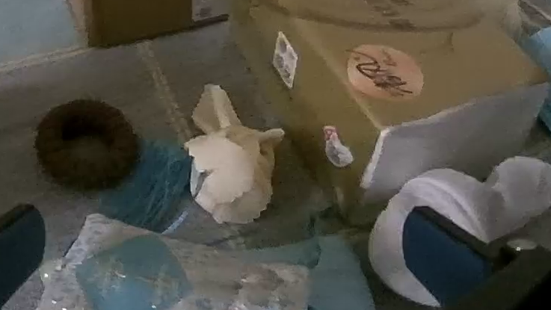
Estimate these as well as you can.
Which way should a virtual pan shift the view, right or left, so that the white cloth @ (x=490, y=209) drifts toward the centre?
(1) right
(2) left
1

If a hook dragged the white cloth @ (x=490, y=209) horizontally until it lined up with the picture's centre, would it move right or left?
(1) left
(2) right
1

